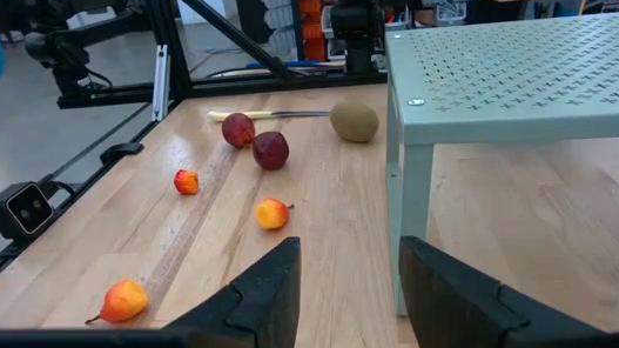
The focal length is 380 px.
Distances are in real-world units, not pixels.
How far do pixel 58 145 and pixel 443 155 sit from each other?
2.734m

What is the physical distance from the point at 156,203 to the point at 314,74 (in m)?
0.424

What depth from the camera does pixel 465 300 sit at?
0.069m

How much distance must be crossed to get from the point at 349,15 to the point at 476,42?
0.401 meters

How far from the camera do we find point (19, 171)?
2227 millimetres

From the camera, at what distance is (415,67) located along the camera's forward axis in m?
0.272

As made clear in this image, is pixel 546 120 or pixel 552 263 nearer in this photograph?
pixel 546 120

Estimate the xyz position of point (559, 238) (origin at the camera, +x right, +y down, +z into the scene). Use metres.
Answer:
(0.216, 0.055, 0.325)

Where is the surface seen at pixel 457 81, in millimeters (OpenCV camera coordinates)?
(92, -57, 239)

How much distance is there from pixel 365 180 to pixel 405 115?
9.55 inches

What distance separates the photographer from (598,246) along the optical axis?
31.1cm

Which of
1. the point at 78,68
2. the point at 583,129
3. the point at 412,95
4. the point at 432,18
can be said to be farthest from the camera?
the point at 432,18

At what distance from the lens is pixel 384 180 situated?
43.6 cm

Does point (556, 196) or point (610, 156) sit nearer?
point (556, 196)

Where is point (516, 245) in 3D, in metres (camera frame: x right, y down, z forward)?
(0.176, 0.061, 0.322)

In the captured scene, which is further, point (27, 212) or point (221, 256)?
point (27, 212)

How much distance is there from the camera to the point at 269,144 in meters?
0.471

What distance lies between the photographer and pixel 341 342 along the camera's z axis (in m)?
0.260

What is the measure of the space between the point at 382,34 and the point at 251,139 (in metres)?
0.336

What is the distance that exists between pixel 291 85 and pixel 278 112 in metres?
0.120

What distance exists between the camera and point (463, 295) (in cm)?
6.9

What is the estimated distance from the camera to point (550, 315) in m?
0.061

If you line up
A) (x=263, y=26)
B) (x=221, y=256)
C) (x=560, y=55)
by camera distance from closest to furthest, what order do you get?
(x=560, y=55) < (x=221, y=256) < (x=263, y=26)
